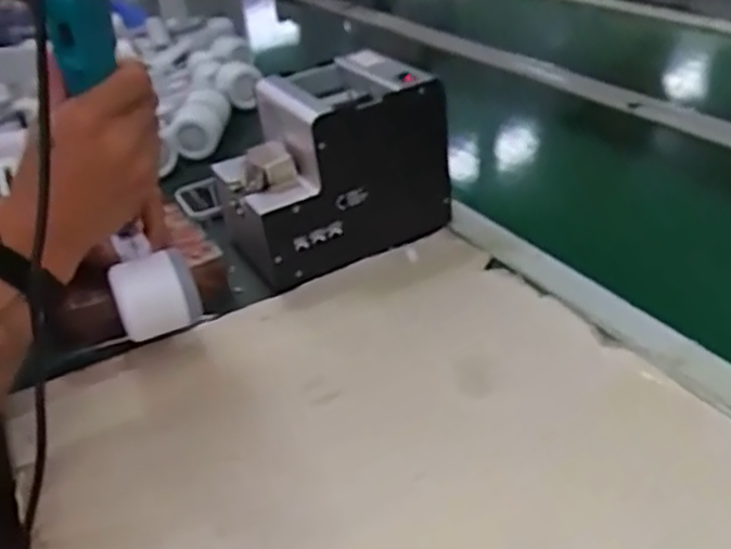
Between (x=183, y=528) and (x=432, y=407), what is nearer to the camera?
(x=183, y=528)

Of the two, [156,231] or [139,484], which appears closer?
[139,484]

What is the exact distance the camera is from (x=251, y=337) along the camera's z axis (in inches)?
23.07

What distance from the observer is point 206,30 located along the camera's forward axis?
1.024 metres

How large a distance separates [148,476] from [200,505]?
0.045 meters

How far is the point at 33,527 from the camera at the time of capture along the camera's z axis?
446 millimetres

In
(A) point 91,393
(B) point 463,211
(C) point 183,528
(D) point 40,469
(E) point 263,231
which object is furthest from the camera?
(B) point 463,211

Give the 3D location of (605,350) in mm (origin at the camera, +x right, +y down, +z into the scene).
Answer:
(169, 54, 527)

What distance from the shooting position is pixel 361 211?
2.099ft

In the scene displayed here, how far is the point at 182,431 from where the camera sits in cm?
51.5

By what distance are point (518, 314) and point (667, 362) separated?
109mm

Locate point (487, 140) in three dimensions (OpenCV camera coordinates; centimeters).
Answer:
(28.6, -31.4, 175.4)

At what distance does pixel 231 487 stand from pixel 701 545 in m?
0.271

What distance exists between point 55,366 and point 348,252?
0.821 feet

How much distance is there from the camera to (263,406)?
1.718 feet

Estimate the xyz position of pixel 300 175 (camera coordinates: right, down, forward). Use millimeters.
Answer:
(-54, -83, 628)

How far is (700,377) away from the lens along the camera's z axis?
1.641 feet

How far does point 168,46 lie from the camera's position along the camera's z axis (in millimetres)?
1009

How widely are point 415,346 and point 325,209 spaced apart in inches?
5.47

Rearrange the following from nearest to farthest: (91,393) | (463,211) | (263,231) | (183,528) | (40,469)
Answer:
1. (183,528)
2. (40,469)
3. (91,393)
4. (263,231)
5. (463,211)

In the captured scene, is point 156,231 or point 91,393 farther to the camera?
point 156,231

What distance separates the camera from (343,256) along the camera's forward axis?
648 millimetres

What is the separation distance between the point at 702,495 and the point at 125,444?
362 mm
